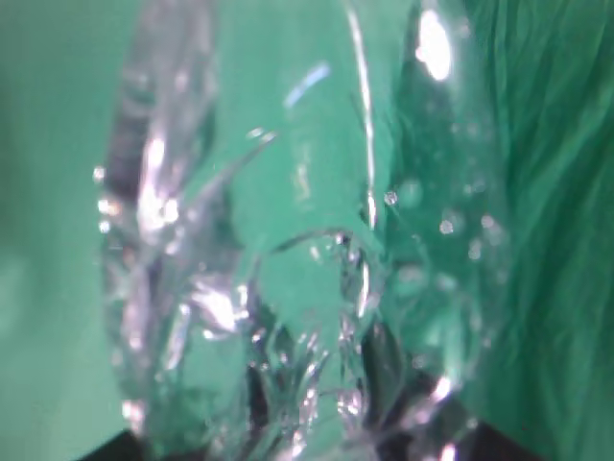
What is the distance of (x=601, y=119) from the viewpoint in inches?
12.73

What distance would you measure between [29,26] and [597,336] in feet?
1.24

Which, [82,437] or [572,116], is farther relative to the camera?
[572,116]

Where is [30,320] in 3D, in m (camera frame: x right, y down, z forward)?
(-0.103, 0.039, 0.175)

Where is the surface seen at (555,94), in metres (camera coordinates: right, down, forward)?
(0.171, -0.082, 0.330)

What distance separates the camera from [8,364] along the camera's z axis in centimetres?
16.9

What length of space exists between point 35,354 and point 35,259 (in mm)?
36

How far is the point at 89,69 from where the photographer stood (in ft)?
0.62

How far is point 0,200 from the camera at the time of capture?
0.538ft

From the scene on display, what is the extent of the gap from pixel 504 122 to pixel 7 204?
30.6cm

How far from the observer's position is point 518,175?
0.34 metres

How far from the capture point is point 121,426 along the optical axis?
22.0 centimetres

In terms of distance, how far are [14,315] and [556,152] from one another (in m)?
0.33

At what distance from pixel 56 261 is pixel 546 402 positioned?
13.45 inches

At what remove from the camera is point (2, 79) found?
0.16 meters

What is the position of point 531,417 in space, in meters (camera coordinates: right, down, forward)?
(0.167, 0.153, 0.355)

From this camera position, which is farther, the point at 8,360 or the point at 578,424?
the point at 578,424

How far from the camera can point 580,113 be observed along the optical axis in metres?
0.33

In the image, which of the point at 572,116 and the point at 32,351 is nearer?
the point at 32,351

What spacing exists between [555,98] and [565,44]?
36mm

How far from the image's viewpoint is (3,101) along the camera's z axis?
163 millimetres
